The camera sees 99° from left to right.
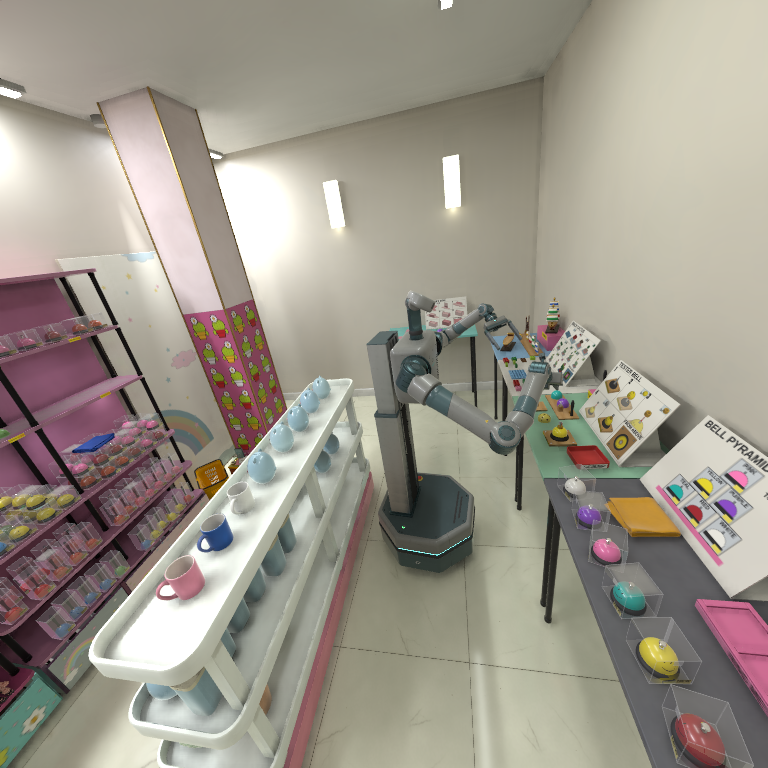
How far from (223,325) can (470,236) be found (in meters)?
2.342

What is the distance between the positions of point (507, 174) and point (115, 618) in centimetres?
364.5

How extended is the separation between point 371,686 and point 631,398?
1635mm

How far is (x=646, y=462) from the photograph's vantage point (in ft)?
4.058

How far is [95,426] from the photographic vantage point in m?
2.024

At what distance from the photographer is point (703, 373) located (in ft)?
3.576

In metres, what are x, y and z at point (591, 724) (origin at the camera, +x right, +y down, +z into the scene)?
(0.768, 1.261, 1.205)

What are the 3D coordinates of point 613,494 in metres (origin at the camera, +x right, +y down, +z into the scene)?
(0.796, 0.383, 1.128)

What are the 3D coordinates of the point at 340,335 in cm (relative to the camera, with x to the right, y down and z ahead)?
(-50.4, -56.1, 376.7)

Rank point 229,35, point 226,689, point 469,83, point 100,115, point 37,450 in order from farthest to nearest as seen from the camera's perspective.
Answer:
point 469,83, point 100,115, point 37,450, point 229,35, point 226,689

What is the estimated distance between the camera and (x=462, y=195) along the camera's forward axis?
2.974 m

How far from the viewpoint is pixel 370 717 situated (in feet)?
4.305

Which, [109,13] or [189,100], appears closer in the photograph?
[109,13]

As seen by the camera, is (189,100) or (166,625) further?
(189,100)

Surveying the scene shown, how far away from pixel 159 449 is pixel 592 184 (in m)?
3.332

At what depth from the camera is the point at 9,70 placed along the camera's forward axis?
4.998ft

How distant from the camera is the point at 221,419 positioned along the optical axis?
10.165 ft

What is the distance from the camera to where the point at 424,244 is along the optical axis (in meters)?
3.203

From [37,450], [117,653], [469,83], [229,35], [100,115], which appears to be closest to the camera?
[117,653]

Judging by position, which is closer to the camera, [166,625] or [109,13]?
[166,625]

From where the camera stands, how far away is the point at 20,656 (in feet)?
4.761

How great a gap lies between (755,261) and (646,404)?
0.540 m

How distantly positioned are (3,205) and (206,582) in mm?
2193
